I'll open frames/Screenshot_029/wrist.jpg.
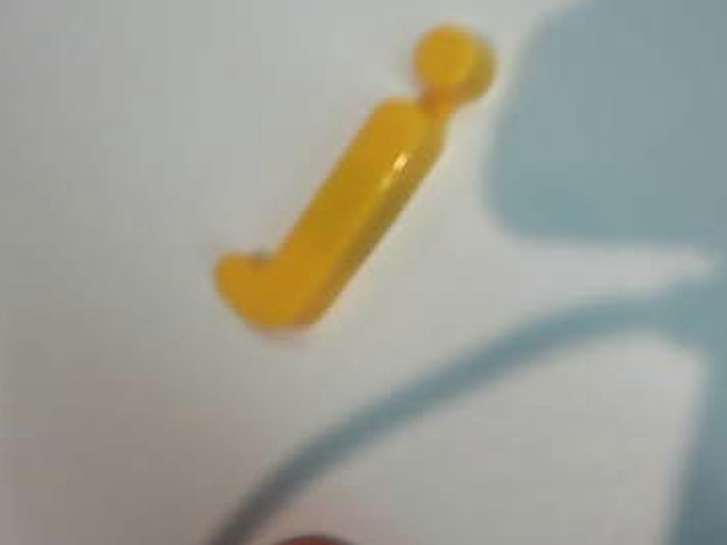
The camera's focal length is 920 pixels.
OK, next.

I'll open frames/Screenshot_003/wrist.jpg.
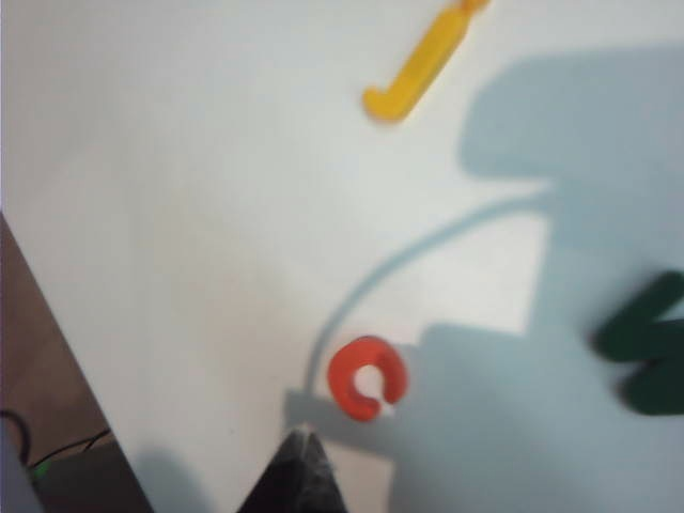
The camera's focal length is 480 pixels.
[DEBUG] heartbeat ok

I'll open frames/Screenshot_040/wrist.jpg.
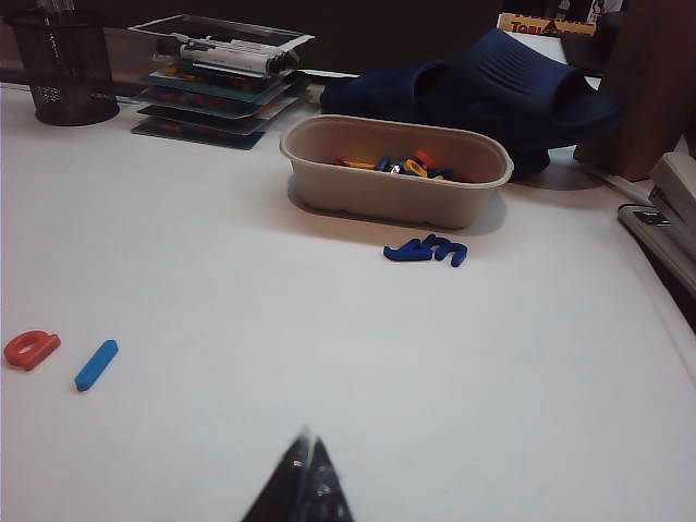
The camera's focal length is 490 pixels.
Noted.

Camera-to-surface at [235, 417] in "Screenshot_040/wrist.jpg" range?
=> I'd say 25.0 cm.
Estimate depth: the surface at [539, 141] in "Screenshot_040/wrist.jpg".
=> 44.9 cm from the camera.
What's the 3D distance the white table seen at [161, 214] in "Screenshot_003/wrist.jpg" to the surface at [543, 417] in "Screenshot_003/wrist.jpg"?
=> The distance is about 14.3 cm.
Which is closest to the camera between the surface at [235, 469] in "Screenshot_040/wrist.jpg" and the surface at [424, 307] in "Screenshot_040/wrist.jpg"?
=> The surface at [235, 469] in "Screenshot_040/wrist.jpg", by the look of it.
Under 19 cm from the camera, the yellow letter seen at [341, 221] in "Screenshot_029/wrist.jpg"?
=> yes
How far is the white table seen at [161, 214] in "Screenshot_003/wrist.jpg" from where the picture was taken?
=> That's 18.1 cm.
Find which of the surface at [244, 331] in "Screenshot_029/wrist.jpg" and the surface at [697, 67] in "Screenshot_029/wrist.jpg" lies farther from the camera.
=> I think the surface at [244, 331] in "Screenshot_029/wrist.jpg".
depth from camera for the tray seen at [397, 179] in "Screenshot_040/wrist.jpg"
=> That's 37.2 cm.
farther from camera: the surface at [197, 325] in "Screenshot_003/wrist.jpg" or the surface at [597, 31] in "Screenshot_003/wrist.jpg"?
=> It's the surface at [197, 325] in "Screenshot_003/wrist.jpg".
